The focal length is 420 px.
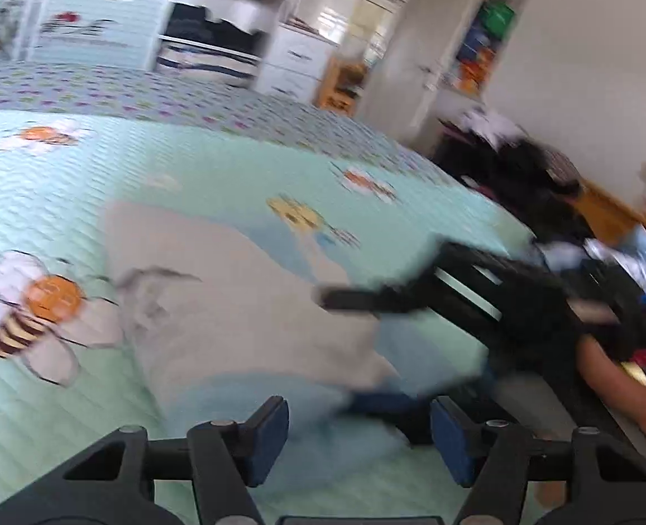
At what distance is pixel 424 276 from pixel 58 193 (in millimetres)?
413

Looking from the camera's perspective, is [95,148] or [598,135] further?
[598,135]

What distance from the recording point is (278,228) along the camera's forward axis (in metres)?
0.460

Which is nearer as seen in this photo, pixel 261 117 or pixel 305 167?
pixel 305 167

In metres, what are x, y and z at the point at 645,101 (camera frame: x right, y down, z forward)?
(1.690, -0.938, 1.625)

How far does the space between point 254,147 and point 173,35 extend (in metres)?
1.761

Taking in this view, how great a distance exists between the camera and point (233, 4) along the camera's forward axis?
2.243 meters

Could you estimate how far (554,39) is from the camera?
209.4 centimetres

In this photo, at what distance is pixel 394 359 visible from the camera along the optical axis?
345mm

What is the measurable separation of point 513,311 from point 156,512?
185 mm

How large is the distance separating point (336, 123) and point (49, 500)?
1.431m

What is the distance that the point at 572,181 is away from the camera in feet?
5.715

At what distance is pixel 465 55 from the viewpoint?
262.5 cm

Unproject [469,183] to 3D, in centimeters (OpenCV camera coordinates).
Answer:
(70.9, -39.9, 193.6)

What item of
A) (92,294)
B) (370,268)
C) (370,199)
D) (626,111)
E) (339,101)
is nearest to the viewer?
(92,294)

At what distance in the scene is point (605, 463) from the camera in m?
0.067

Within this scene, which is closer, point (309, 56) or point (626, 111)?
point (626, 111)

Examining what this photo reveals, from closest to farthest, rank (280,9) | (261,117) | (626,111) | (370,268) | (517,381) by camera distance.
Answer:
(517,381)
(370,268)
(261,117)
(626,111)
(280,9)

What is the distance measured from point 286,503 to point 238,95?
132.5cm

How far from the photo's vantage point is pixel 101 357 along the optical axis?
0.798 feet

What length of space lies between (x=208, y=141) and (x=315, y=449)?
61.9 centimetres

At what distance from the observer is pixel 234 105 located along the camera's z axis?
44.84 inches

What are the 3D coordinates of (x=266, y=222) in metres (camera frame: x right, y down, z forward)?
(-0.065, -0.047, 0.479)
